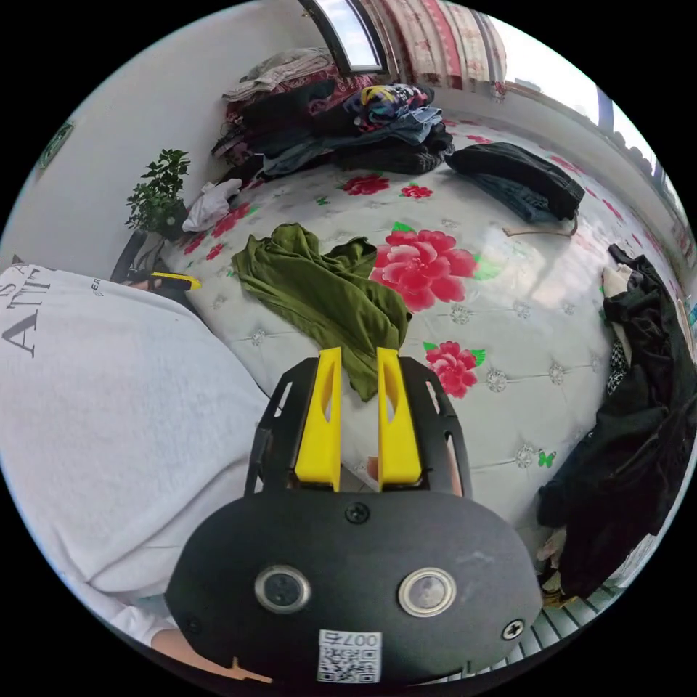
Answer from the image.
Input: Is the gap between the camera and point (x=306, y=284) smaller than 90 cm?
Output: Yes.
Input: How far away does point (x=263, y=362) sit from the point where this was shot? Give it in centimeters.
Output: 41.8 cm.
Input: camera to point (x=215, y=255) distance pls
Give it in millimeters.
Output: 661 mm.
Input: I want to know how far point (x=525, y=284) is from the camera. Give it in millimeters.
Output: 329 mm.
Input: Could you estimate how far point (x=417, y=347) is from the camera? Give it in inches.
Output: 13.8 in.
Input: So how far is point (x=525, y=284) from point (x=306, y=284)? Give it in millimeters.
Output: 495 mm.
